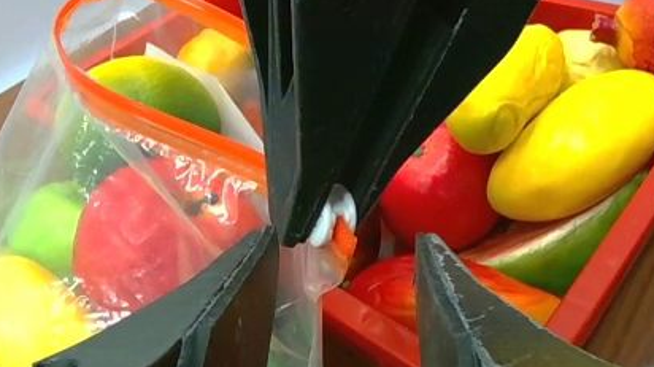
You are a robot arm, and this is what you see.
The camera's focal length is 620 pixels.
I need to center on the green apple at pixel (x=43, y=231). Shift left or right?
Left.

Determine the axial distance between the fingertips and the yellow-green fruit at pixel (x=589, y=142). A rough figure will do.
About 0.13 metres.

Estimate how far the yellow-green fruit at pixel (x=589, y=142) sits to the left or right of the gripper tips. A rough figure will do.
0.11 metres right.

